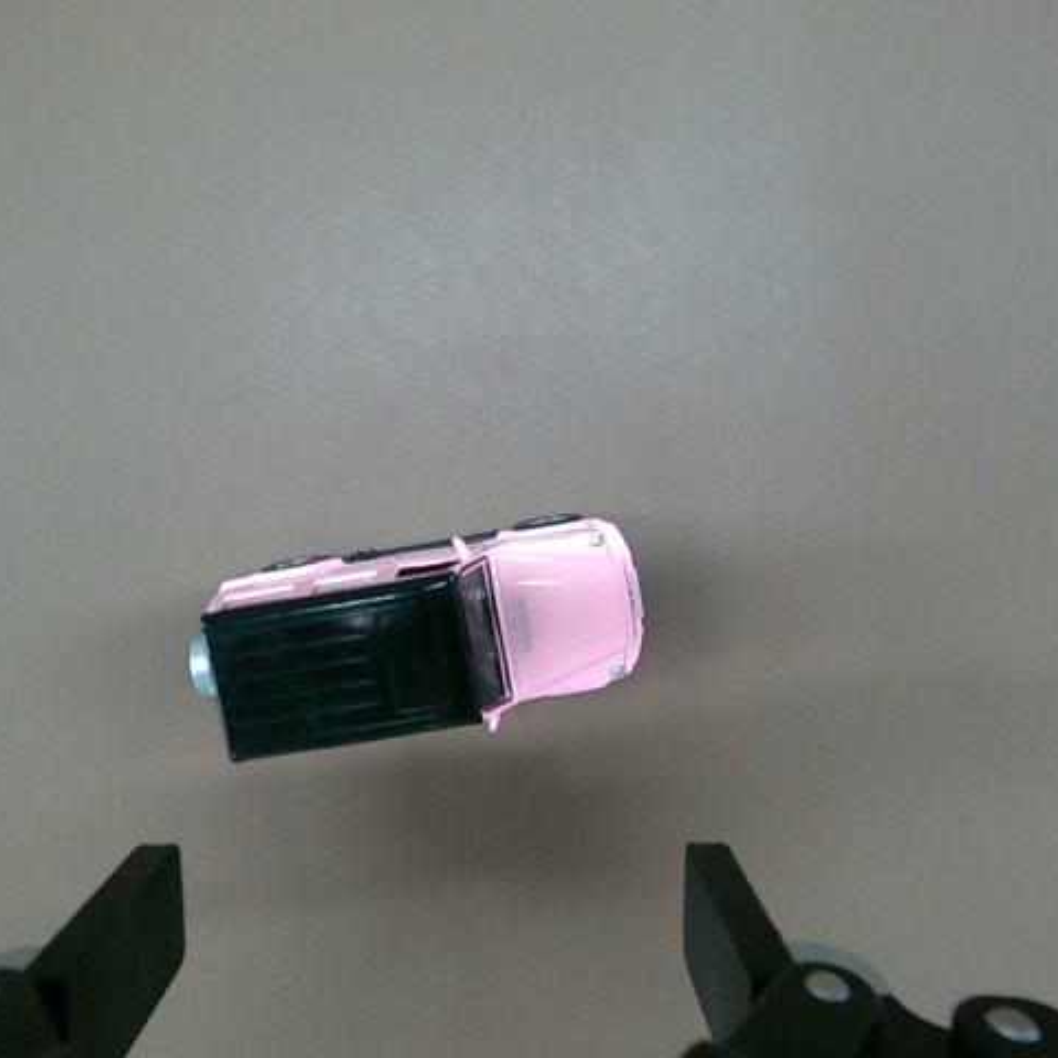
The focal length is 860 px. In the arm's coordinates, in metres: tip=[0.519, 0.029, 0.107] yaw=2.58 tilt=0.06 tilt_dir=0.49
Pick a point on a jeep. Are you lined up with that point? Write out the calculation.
Jeep: pixel (417, 642)
Where the gripper would land: (460, 729)
Gap right in the image ≈ -0.010 m
Gap up in the image ≈ 0.026 m
Image right, in the arm's axes = (cos(yaw), sin(yaw)) = (cos(2.58), sin(2.58)) = (-0.846, 0.533)
Image up, in the arm's axes = (-sin(yaw), cos(yaw)) = (-0.533, -0.846)
Move = gap right * image right + gap up * image up = -0.010 * (-0.846, 0.533) + 0.026 * (-0.533, -0.846) = (-0.005, -0.027) m
New position = tip + move = (0.519, 0.029) + (-0.005, -0.027) = (0.514, 0.002) m
Length of the move = sqrt((-0.005)^2 + (-0.027)^2) = 0.027 m
Lined up (within 0.02 m)? 0.027 >= 0.02, so no
